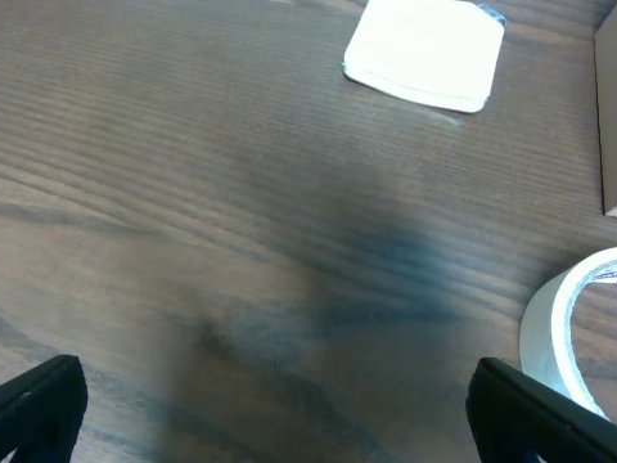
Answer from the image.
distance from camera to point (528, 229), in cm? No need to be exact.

21

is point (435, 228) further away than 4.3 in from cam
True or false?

True

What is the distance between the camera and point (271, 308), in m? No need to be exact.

0.18

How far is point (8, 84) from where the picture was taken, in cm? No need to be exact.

23

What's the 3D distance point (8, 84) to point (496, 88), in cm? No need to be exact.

29

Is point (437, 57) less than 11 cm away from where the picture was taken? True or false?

False

